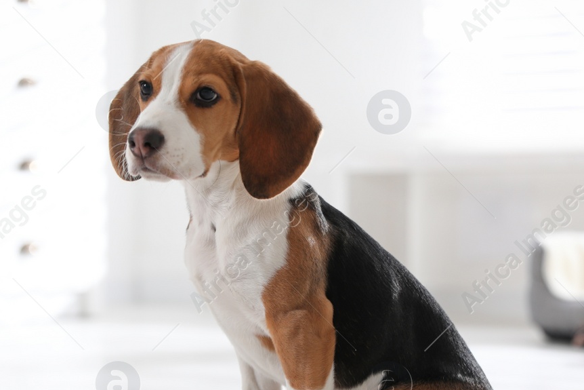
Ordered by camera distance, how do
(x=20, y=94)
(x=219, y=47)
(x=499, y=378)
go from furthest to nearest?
(x=20, y=94), (x=499, y=378), (x=219, y=47)

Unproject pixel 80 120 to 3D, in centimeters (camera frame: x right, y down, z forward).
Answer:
(-116, -41, 600)

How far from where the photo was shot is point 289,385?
5.59 feet

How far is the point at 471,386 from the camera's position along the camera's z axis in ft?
5.84

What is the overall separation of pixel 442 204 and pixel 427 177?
0.58 ft

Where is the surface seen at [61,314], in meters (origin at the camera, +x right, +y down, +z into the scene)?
(-1.25, 0.64, 5.87)

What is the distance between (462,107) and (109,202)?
2.22 metres

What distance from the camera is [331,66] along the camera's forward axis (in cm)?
658

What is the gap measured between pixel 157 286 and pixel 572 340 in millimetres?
2964

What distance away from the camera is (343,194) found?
20.1 feet

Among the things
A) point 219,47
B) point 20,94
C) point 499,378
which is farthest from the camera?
point 20,94

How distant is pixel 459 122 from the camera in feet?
20.6

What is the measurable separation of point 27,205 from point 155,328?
1028 millimetres

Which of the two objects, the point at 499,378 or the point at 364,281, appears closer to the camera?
the point at 364,281

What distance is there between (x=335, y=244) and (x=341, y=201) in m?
4.36

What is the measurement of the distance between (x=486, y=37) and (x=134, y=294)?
2700 mm

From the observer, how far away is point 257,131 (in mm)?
1722

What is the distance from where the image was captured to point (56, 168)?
19.2 feet

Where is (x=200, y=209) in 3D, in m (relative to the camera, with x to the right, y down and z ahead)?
(-0.15, 0.02, 1.79)

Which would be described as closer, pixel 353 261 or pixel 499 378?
pixel 353 261

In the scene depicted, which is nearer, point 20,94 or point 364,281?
point 364,281

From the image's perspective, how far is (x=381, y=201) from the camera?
6.08 metres

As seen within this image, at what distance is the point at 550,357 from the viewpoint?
426 centimetres
